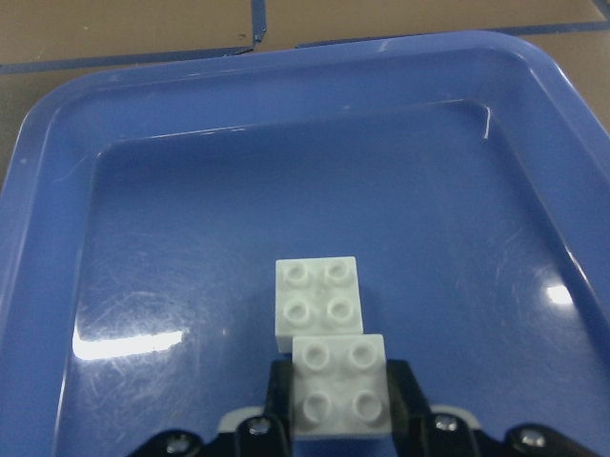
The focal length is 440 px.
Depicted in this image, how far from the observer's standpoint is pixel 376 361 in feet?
0.49

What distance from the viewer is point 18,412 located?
0.502 ft

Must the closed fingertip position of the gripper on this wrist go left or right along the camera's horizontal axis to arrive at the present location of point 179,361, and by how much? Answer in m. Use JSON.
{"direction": "left", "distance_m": 0.062}

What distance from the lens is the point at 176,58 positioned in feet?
0.94

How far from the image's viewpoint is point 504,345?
0.17m

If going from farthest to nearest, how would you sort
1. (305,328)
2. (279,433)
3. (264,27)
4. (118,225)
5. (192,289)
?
(264,27)
(118,225)
(192,289)
(305,328)
(279,433)

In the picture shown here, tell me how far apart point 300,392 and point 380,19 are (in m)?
0.26

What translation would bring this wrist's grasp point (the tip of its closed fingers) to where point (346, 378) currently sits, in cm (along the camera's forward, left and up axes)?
(-1.4, -0.1, 0.9)

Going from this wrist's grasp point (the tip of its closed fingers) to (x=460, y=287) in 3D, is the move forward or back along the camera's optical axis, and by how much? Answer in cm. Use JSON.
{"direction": "forward", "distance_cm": 2.8}

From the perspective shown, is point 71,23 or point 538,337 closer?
point 538,337

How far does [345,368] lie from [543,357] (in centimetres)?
8.2

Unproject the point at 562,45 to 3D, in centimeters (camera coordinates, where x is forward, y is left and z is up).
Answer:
(28.2, -16.2, 11.6)

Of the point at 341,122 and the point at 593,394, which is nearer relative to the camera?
the point at 593,394

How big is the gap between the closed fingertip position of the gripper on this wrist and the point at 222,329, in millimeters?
54

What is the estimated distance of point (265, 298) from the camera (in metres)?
0.19

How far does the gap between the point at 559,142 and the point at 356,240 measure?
0.344 ft

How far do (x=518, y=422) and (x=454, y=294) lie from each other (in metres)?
0.05

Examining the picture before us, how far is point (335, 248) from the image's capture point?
200 mm

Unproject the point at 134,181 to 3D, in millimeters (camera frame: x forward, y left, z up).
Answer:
(226, 90, 23)

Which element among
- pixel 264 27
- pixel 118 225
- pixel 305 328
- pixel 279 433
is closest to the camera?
pixel 279 433

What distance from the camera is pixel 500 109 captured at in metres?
0.24

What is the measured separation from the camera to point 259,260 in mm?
198

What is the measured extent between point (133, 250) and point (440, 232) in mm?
142

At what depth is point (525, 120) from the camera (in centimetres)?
22.4

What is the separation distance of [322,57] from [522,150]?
0.11 m

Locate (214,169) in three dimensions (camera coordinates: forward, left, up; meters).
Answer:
(0.229, 0.050, 0.029)

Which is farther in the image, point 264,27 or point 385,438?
point 264,27
